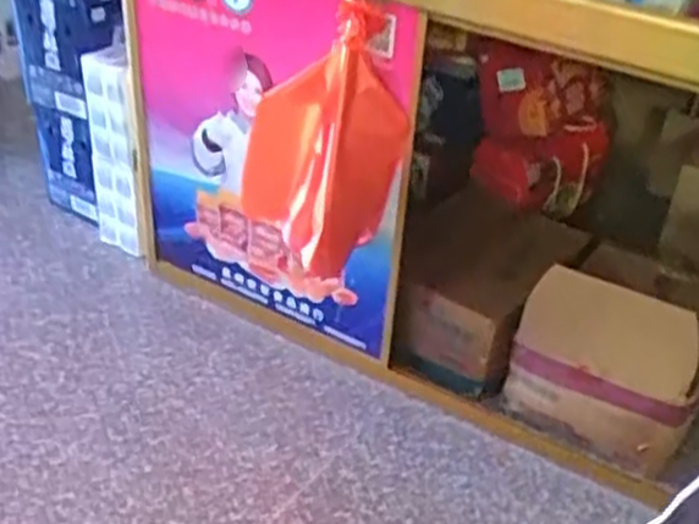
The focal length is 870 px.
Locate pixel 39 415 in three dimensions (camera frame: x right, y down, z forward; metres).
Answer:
(-0.524, 0.261, 1.483)

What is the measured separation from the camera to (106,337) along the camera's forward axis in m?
1.678

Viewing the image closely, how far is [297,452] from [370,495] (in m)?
0.144

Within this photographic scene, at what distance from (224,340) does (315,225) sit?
405 millimetres

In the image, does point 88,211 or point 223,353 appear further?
point 88,211

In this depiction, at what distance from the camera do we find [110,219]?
76.95 inches

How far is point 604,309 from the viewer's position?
1.410 meters

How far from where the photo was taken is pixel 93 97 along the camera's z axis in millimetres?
1747

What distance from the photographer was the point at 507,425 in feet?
4.903

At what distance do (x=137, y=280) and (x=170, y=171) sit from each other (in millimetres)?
265

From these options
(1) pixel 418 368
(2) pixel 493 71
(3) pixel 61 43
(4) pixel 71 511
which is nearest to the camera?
(4) pixel 71 511

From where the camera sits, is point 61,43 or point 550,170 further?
point 550,170

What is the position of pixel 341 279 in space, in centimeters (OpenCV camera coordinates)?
(-1.4, 3.0, 153.3)

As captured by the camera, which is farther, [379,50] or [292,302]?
[292,302]

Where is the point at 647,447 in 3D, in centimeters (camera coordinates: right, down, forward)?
(50.2, 31.3, 144.0)

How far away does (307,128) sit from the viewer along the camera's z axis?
1397mm

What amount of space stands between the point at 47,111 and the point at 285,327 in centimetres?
74.4

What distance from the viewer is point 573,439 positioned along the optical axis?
147.9 cm

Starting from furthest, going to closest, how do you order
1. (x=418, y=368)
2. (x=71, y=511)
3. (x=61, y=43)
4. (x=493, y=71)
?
1. (x=493, y=71)
2. (x=61, y=43)
3. (x=418, y=368)
4. (x=71, y=511)

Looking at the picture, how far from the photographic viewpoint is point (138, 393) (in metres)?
1.535

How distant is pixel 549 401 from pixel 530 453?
96 mm

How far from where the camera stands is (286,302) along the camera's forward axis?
66.27 inches

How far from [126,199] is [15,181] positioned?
2.167ft
